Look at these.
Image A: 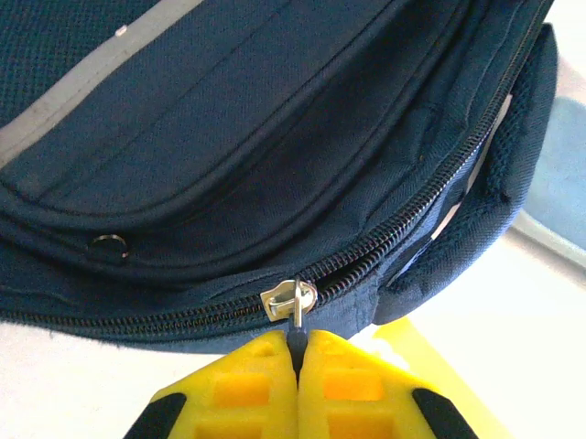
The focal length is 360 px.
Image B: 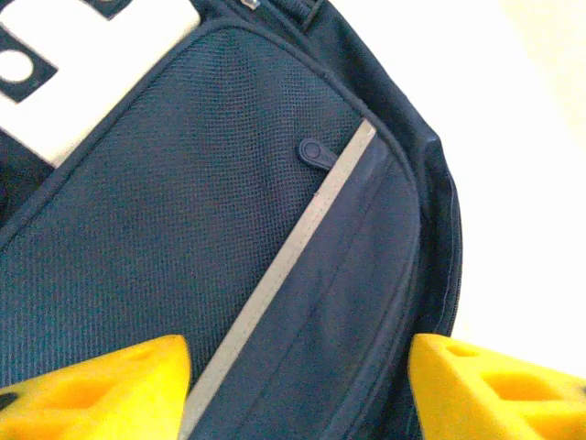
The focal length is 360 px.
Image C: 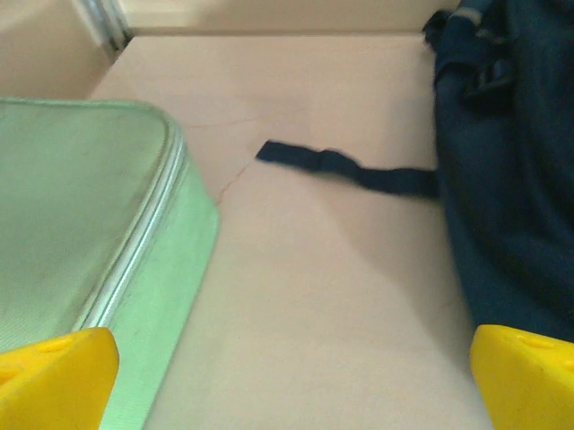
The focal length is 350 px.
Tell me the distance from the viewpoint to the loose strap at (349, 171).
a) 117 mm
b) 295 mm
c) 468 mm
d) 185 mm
b
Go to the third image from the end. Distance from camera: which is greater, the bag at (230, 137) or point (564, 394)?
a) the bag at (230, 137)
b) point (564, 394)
b
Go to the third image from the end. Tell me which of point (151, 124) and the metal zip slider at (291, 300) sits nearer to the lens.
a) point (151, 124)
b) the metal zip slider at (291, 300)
b
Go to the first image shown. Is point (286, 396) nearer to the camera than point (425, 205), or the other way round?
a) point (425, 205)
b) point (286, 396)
b
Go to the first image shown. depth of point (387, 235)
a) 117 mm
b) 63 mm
a
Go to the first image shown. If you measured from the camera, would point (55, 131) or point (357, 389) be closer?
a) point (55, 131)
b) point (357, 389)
b
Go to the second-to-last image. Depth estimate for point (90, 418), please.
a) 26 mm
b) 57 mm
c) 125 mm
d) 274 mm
b
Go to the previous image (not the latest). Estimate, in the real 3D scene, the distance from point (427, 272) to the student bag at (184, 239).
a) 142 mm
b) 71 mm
a
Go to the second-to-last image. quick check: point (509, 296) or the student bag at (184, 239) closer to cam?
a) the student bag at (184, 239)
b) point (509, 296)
a
